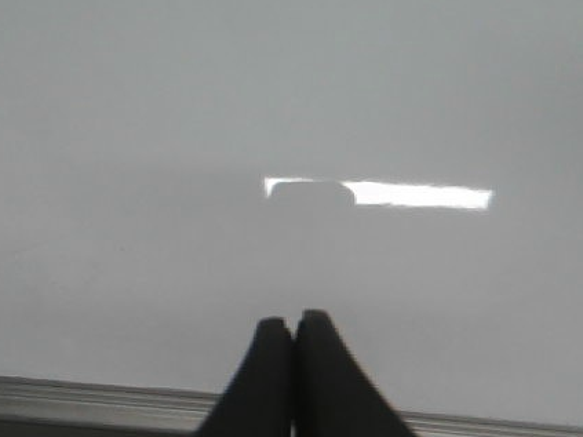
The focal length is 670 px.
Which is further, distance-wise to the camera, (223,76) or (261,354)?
(223,76)

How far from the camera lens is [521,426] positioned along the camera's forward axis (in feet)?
1.027

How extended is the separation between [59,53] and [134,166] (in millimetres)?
62

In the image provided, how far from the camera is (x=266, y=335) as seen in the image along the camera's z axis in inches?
4.16

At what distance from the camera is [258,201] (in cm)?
30.9

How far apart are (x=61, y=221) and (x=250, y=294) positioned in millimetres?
93

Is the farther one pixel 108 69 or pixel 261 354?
pixel 108 69

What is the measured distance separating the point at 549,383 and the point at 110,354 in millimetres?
201

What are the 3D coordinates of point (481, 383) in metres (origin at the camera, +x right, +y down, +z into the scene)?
(0.087, 0.075, 0.312)

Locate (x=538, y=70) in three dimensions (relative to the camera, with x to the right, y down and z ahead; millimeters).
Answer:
(110, -66, 298)

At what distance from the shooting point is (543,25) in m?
0.296

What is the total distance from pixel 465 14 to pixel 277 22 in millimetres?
84

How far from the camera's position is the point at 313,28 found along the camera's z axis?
0.988ft

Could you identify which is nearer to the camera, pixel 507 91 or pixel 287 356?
pixel 287 356

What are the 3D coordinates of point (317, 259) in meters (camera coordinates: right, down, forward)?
(0.012, 0.019, 0.310)

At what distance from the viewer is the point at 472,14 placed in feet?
0.975

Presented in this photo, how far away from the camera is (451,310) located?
1.016 ft

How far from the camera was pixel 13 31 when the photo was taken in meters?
0.309

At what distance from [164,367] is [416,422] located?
11.8cm

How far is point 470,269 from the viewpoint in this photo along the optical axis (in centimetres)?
30.8

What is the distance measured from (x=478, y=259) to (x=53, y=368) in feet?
0.663
